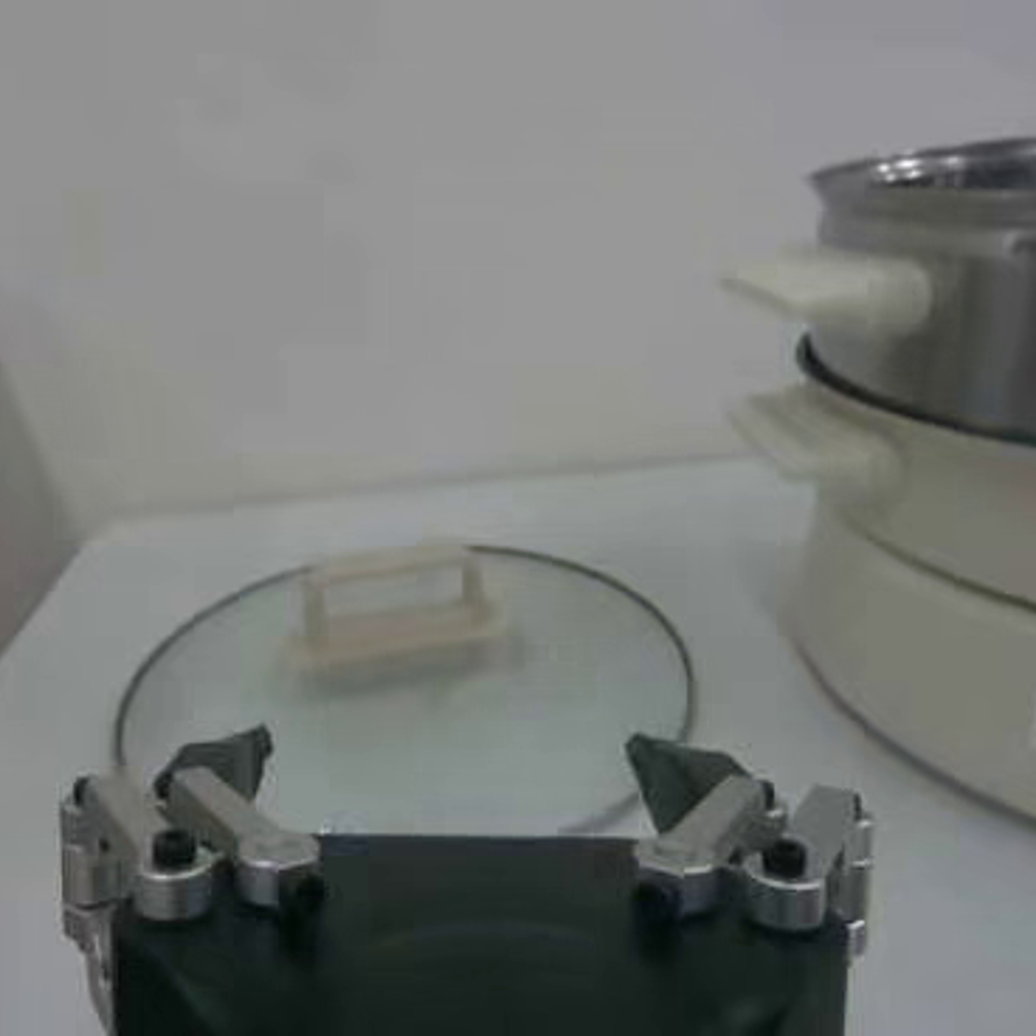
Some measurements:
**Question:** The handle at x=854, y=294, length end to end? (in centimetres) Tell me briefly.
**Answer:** 7.1 centimetres.

